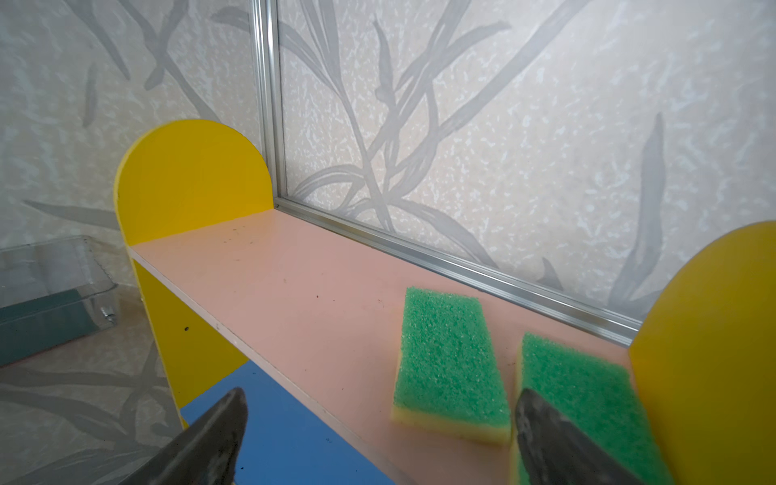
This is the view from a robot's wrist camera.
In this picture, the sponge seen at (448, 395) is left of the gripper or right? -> right
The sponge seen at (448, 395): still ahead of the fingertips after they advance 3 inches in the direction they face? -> Nope.
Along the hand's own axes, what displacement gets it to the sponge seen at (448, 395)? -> 1.7 inches to the right, 2.4 inches down, 1.8 inches forward.
